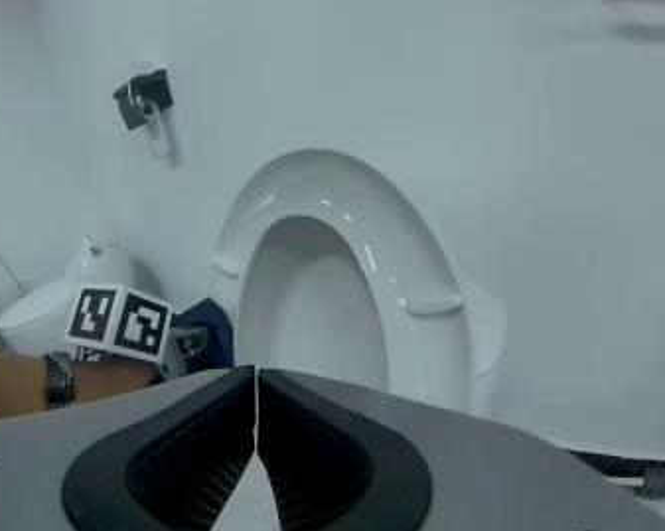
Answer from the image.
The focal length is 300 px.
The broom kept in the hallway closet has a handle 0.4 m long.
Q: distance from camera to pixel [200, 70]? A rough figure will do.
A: 603 mm
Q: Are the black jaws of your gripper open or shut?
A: The black jaws are shut, with their tips together.
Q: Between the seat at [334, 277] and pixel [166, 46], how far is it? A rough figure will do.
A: 807 mm
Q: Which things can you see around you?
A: I can see a toilet seat, a white fixture on the left, a dark holder on the wall, a person's arm with a band on the wrist, and a white block with black square markers.
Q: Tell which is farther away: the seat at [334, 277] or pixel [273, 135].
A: Pixel [273, 135]
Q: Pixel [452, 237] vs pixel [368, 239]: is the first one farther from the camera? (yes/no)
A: Yes
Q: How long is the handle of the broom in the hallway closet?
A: The broom's handle is 0.4 m long.
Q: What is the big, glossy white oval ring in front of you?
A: A toilet seat
